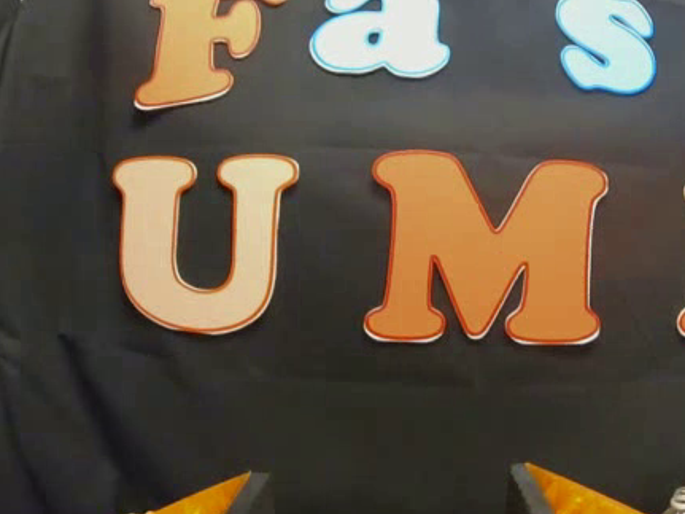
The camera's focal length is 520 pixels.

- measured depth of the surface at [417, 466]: 65 cm
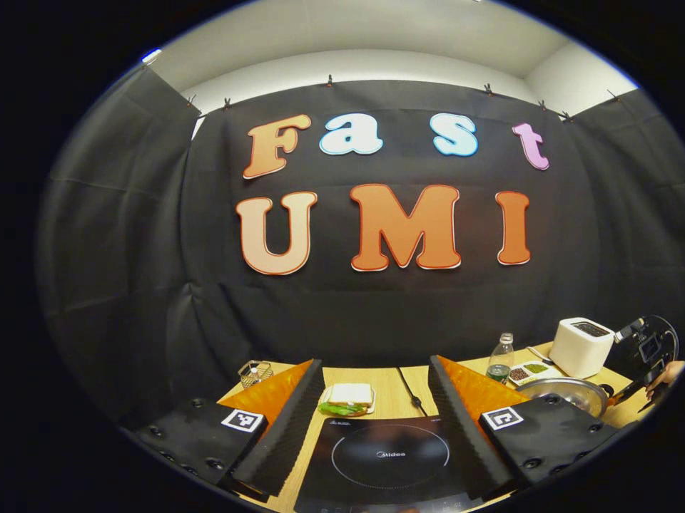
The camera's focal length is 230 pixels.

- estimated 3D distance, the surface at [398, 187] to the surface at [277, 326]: 63 cm
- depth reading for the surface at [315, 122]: 68 cm
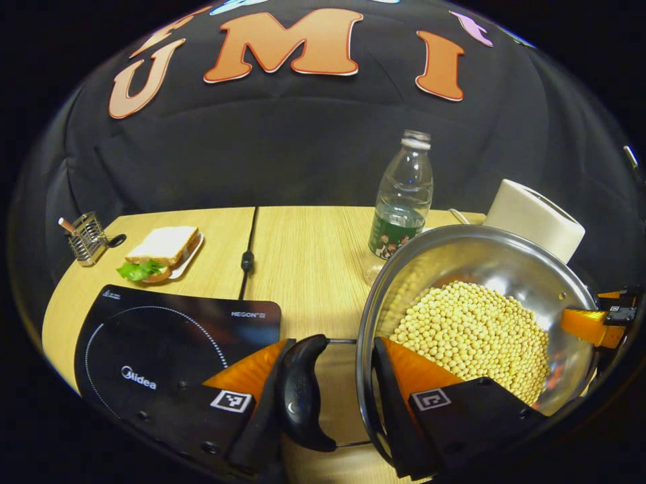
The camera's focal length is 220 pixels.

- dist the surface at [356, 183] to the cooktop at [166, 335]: 50 cm
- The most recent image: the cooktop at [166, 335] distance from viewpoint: 15 cm
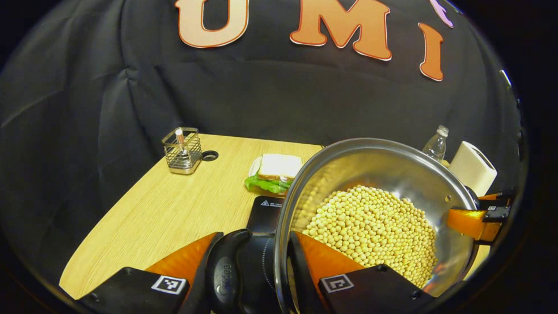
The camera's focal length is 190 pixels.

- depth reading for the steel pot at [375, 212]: 21 cm
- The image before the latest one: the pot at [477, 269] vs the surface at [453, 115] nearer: The pot at [477, 269]
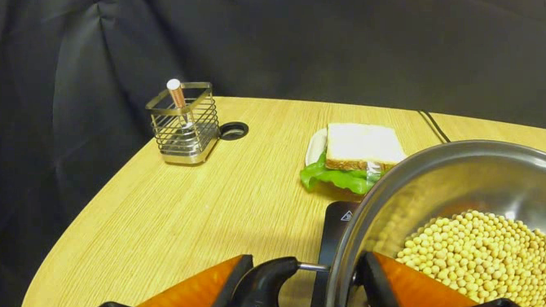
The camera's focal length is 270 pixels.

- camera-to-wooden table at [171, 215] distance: 27 cm
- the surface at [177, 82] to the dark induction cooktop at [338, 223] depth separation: 4 cm
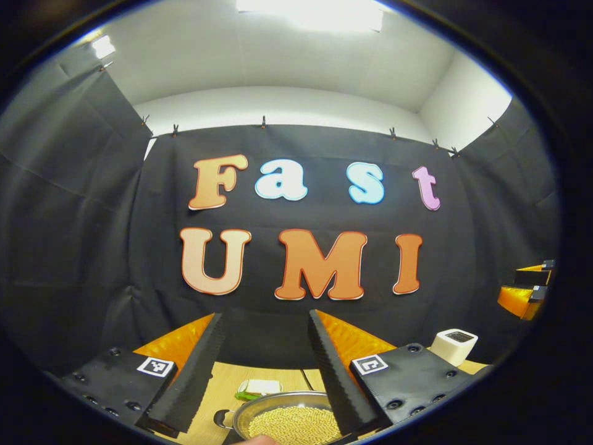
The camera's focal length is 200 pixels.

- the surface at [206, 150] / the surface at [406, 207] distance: 97 cm
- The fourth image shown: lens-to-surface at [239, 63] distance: 46 cm
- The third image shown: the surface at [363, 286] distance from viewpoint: 31 cm
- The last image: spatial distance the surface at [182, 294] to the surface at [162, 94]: 254 cm
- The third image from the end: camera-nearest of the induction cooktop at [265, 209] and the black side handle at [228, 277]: The black side handle
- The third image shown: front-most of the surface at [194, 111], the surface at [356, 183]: The surface at [194, 111]
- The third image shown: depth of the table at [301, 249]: 37 cm
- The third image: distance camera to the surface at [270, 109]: 34 cm
